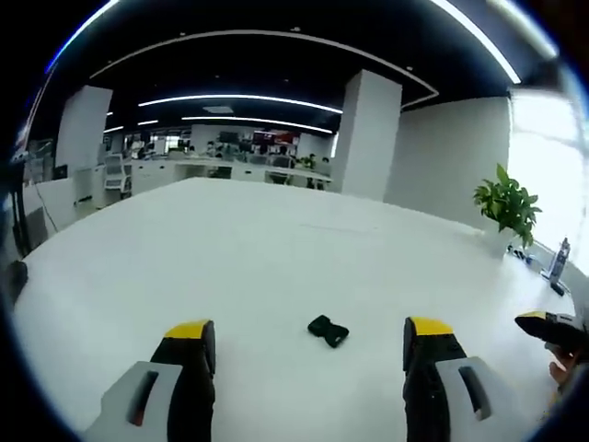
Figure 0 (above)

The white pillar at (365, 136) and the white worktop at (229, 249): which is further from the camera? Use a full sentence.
Ranking the white pillar at (365, 136) and the white worktop at (229, 249) by depth, the farther comes out as the white pillar.
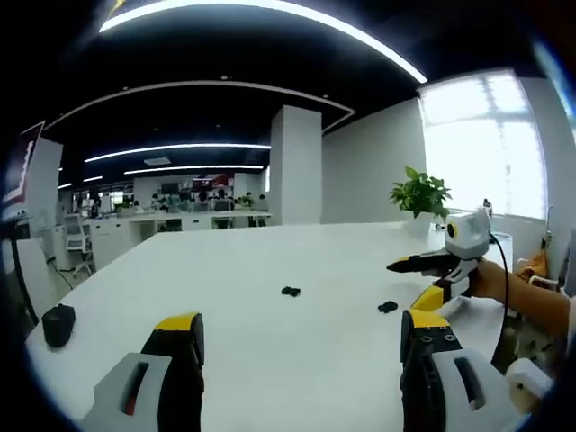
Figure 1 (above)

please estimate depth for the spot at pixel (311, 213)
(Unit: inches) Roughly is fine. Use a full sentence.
The image puts the spot at pixel (311, 213) at a depth of 127 inches.
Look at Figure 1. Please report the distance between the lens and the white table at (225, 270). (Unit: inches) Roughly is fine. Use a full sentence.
The distance between the lens and the white table at (225, 270) is 16 inches.
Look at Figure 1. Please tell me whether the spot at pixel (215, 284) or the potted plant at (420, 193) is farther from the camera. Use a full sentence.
Given the spot at pixel (215, 284) and the potted plant at (420, 193), the farther one from the lens is the potted plant at (420, 193).
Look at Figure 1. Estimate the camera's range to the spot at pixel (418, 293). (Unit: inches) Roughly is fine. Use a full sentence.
The camera sees the spot at pixel (418, 293) at a depth of 11 inches.
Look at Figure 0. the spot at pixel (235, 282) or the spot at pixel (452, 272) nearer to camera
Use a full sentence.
The spot at pixel (235, 282) and the spot at pixel (452, 272) differ in depth, and the closer of them is the spot at pixel (235, 282).
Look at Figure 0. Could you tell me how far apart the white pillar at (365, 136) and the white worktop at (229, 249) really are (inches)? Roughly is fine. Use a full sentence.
The direct distance between the white pillar at (365, 136) and the white worktop at (229, 249) works out to 111 inches.
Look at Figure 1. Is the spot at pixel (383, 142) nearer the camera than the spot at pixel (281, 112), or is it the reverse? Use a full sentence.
Looking at the spot at pixel (383, 142) and the spot at pixel (281, 112), what sits nearer the lens is the spot at pixel (383, 142).
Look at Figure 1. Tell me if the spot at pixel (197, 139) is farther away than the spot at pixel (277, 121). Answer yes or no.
Yes
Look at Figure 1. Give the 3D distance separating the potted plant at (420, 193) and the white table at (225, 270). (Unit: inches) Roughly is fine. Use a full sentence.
Between the potted plant at (420, 193) and the white table at (225, 270), the distance is 37 inches.
